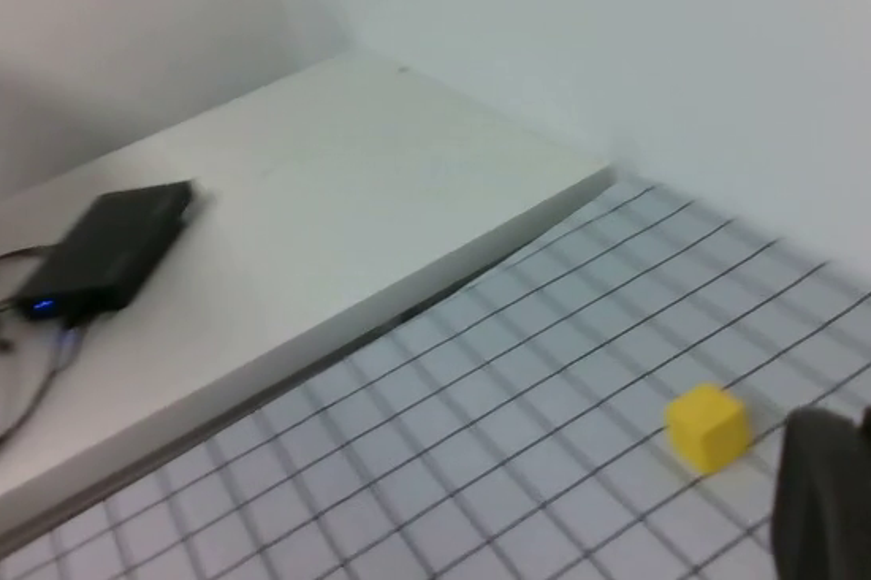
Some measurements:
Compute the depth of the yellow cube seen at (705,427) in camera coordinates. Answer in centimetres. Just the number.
58.8
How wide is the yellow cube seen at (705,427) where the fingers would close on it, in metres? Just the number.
0.053
